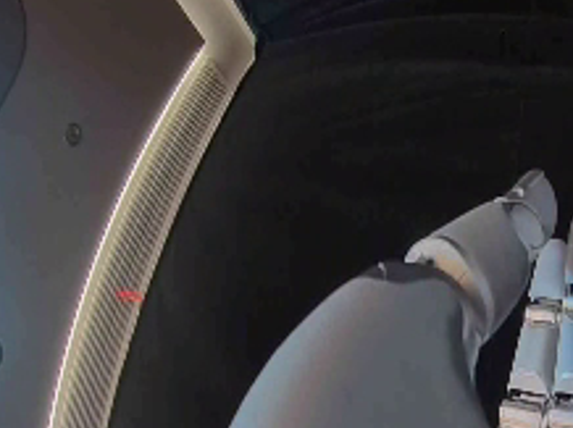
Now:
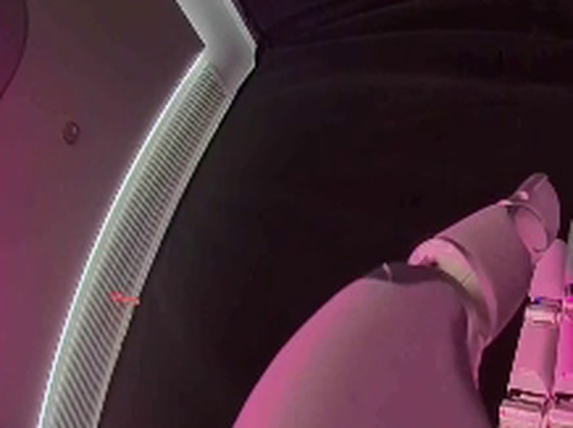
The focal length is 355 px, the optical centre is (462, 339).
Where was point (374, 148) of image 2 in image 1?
[377, 135]
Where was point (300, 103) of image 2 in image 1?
[302, 95]
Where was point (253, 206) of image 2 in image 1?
[257, 198]
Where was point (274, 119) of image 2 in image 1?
[276, 111]
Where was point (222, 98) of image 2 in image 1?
[222, 95]
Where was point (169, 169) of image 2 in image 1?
[172, 166]
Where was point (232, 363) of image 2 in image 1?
[241, 355]
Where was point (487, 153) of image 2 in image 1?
[490, 136]
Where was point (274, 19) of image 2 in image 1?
[273, 12]
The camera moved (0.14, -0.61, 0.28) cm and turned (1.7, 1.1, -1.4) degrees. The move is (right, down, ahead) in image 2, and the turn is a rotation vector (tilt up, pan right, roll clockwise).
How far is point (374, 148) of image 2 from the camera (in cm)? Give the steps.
In image 1: (377, 135)
Lens distortion: too large to triangulate
Depth ~ 86.7 cm
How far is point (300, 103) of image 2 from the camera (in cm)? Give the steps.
In image 1: (302, 95)
Lens distortion: too large to triangulate
Depth ~ 107.4 cm
